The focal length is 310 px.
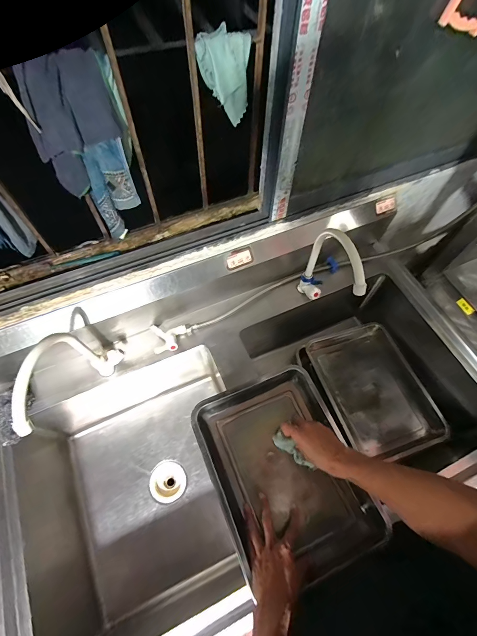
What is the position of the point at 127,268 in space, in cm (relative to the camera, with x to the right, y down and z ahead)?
(-26.0, -11.6, 72.1)

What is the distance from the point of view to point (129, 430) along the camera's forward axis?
100.3cm

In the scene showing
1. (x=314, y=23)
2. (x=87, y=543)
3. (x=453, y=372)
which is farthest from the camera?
(x=453, y=372)

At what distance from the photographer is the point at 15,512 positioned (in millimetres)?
655

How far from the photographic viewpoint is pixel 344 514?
2.076ft

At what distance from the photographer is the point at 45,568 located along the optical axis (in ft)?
2.143

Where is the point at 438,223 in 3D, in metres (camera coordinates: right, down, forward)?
(0.726, -0.343, 1.120)

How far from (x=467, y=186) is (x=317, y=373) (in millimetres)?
799

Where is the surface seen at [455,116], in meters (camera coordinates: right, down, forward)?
(0.578, -0.536, 0.818)

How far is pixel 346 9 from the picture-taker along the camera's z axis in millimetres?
482

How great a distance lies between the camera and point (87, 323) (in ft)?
2.365

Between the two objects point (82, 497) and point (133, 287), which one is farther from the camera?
point (82, 497)

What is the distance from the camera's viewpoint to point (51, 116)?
0.484 m

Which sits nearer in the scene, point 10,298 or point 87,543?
point 10,298

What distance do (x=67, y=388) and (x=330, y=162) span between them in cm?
88.6

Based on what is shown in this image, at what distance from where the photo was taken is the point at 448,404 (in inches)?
37.70

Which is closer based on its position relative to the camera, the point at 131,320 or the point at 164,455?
the point at 131,320

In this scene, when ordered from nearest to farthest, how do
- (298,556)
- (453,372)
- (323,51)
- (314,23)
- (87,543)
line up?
(314,23) → (323,51) → (298,556) → (87,543) → (453,372)

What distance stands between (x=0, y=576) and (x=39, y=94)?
0.852m

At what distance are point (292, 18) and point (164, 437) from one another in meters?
1.045

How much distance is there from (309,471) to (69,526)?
62.9cm

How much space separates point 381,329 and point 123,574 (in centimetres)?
107.0

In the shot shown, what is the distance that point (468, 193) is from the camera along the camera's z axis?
1.050m
